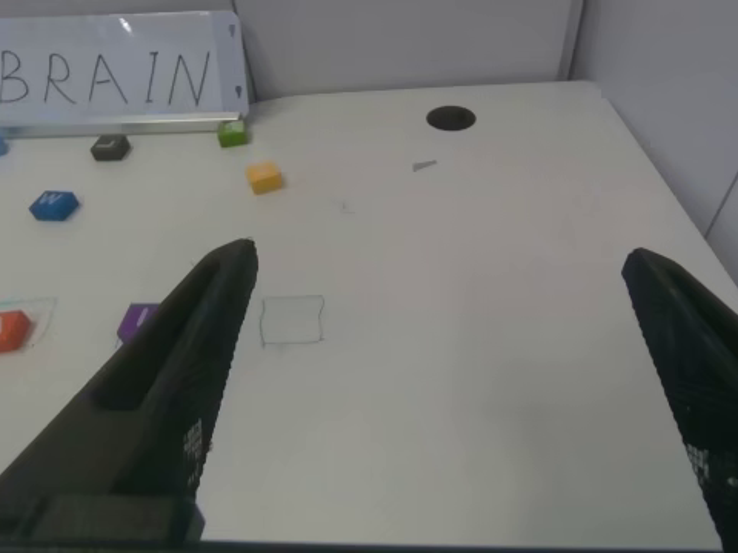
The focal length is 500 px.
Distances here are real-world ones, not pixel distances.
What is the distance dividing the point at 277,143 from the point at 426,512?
0.43m

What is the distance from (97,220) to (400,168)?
307 mm

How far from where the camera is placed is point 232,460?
1.052ft

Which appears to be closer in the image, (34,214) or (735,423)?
(735,423)

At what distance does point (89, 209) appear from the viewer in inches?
20.51

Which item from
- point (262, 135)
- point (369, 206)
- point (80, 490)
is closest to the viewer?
point (80, 490)

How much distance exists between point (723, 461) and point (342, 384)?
28.5cm

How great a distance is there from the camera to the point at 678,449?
0.30 meters

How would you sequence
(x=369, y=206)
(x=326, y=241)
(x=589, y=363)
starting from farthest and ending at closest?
(x=369, y=206) > (x=326, y=241) > (x=589, y=363)

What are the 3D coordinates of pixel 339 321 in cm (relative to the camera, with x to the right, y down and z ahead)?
(-2.3, 3.5, 39.2)

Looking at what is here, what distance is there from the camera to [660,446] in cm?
30.1

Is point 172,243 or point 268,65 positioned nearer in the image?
point 172,243

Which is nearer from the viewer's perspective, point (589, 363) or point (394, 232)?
point (589, 363)

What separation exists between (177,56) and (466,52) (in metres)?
0.35

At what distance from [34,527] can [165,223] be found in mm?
467

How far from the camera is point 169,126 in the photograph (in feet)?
1.99

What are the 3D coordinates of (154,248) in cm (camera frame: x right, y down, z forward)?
(-19.6, -2.6, 47.1)

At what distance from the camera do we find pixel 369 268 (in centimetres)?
43.1

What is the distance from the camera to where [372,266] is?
43.2cm

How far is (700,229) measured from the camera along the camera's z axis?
0.46 metres

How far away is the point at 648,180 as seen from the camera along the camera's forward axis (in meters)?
0.49

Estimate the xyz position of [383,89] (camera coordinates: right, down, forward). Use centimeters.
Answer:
(2.0, -24.6, 65.9)

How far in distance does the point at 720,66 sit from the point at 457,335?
0.33 m
